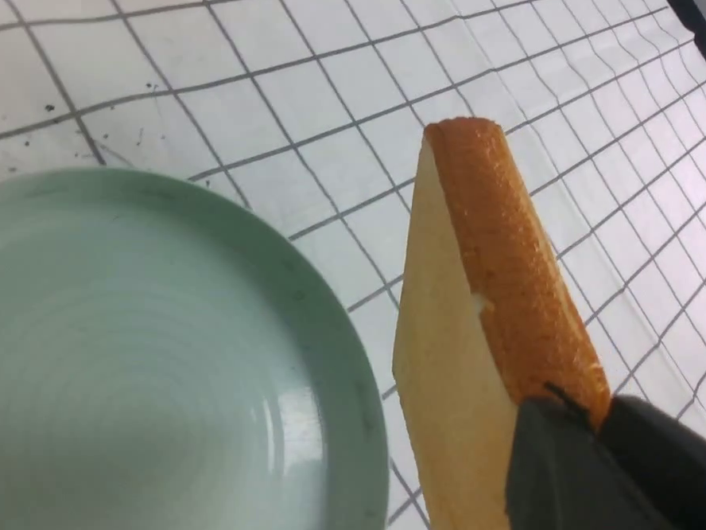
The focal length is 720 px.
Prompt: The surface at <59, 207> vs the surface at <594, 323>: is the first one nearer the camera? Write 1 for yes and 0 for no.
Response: 1

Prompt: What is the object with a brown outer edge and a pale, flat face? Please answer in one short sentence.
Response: It appears to be a slice of bread.

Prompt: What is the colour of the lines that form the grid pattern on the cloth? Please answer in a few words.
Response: Dark grey

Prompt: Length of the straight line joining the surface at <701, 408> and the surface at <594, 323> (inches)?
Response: 4.3

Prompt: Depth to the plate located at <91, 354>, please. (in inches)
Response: 9.4

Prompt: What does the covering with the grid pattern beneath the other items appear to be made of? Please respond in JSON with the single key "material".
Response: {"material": "fabric"}

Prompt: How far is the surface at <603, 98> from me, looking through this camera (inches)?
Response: 24.5

